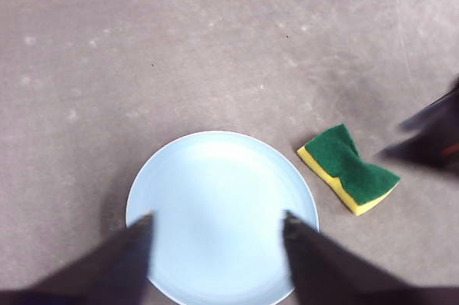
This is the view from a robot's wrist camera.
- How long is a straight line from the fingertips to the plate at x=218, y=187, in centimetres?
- 26.9 cm.
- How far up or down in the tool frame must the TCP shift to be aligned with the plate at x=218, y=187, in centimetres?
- Down by 10.7 cm.
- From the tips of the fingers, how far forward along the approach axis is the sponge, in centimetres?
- 24.7 cm.
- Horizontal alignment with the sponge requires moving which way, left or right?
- Right.
